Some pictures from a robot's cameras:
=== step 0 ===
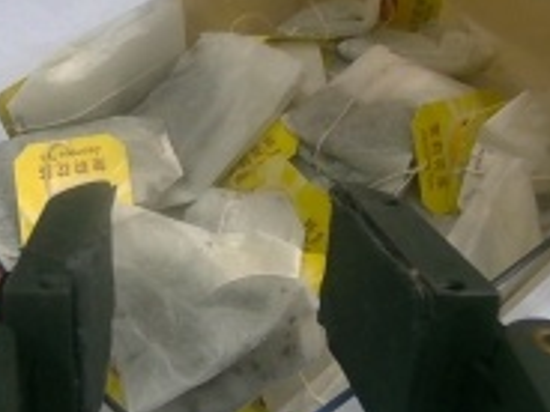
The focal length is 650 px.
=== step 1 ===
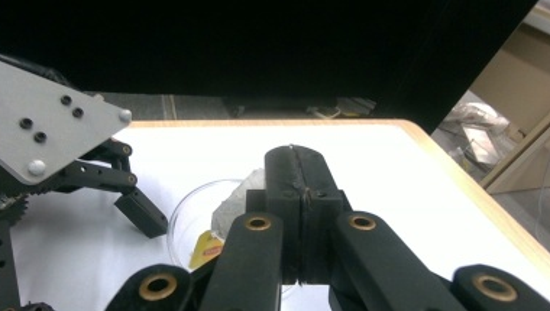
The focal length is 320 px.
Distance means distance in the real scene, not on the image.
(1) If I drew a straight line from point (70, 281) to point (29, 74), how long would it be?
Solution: 0.144 metres
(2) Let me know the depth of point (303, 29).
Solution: 1.115 metres
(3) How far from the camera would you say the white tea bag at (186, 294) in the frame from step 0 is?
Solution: 0.121 metres
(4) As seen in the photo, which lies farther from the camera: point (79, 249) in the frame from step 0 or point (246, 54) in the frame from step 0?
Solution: point (246, 54) in the frame from step 0
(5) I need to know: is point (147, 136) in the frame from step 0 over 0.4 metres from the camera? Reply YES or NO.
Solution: NO
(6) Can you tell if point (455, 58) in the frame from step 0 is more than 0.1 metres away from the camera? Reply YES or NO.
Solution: YES
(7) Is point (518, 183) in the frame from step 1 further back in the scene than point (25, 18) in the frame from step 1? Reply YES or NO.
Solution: YES
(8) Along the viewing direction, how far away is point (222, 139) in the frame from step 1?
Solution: 0.344 metres
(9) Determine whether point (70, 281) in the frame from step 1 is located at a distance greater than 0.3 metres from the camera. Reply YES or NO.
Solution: NO
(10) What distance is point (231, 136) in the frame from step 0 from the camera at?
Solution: 0.175 metres
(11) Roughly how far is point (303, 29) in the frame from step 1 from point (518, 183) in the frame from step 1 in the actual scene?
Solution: 1.250 metres
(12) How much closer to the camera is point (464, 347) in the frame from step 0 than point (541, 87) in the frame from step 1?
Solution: 1.254 metres
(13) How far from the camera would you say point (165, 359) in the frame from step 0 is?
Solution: 0.114 metres
